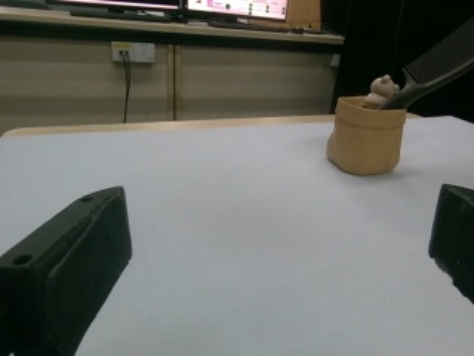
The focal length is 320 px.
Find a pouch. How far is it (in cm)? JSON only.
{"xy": [366, 135], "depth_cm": 34.7}
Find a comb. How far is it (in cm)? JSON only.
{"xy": [462, 45], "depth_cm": 32.2}
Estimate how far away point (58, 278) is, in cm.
6.0
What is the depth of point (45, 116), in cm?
133.0
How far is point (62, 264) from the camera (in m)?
0.062
